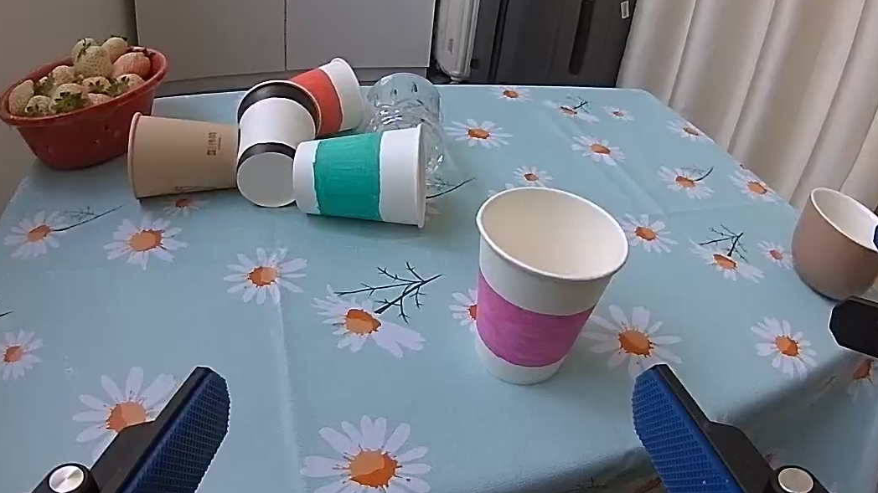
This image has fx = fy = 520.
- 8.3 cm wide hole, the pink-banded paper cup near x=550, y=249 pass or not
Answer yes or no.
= Yes.
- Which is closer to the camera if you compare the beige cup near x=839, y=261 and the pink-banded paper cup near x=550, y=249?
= pink-banded paper cup
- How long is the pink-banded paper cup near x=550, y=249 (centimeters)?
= 10.3
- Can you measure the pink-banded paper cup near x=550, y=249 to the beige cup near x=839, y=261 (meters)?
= 0.280
